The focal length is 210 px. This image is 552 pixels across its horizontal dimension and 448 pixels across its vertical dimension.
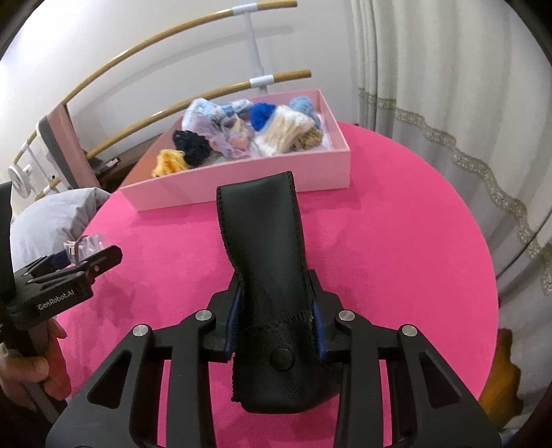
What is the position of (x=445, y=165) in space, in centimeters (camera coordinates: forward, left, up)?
(76.6, -84.5, 27.7)

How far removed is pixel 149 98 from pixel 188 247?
1.486m

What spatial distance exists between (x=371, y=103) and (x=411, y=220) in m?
1.320

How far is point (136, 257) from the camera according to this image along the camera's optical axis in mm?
204

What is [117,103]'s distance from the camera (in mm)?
1046

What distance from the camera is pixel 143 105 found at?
3.719 ft

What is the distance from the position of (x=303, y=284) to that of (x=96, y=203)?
73.8cm

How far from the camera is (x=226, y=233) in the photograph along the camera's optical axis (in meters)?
0.122

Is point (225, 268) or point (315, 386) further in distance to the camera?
point (225, 268)

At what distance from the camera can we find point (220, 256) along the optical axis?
188 mm

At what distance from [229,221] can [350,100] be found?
175.1cm

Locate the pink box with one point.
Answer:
(241, 179)

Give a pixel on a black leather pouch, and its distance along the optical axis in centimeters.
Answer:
[265,241], 11.9 centimeters

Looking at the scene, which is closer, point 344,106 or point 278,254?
point 278,254

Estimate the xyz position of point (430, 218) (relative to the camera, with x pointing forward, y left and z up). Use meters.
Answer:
(0.172, -0.158, 0.003)

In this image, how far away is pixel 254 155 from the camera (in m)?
0.269

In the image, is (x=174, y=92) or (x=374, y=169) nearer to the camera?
(x=374, y=169)

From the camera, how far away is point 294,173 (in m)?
0.201

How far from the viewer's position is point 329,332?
7.4cm
